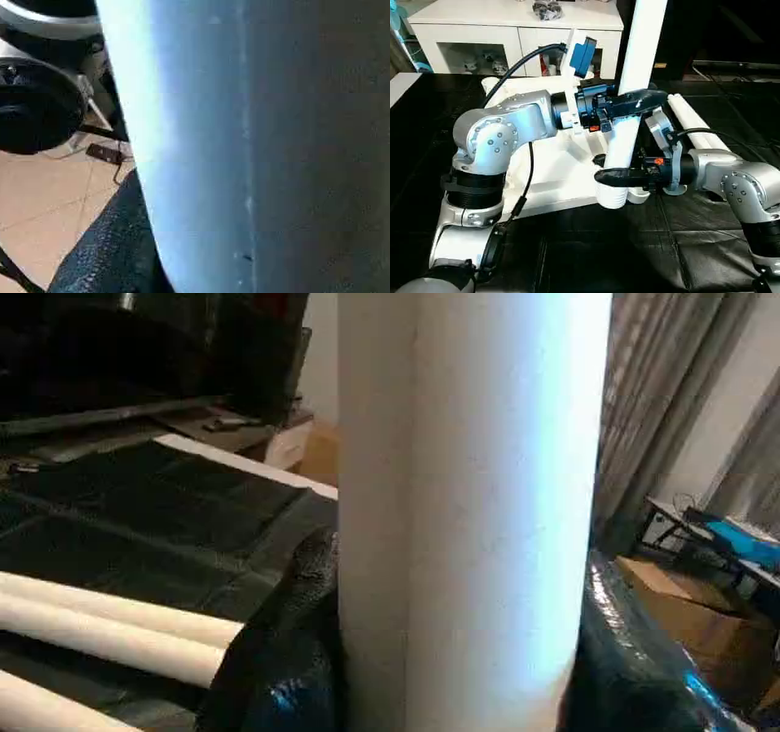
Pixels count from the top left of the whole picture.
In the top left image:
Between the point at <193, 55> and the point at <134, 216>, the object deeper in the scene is the point at <134, 216>.
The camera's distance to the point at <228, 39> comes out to 1.6 in.
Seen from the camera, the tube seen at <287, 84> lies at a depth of 1.7 in.
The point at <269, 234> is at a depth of 2.1 in.
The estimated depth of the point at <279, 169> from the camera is 1.9 in.
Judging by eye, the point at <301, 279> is 2.3 in from the camera.
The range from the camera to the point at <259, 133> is 1.8 in.
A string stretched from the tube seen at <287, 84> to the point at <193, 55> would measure 0.4 in.
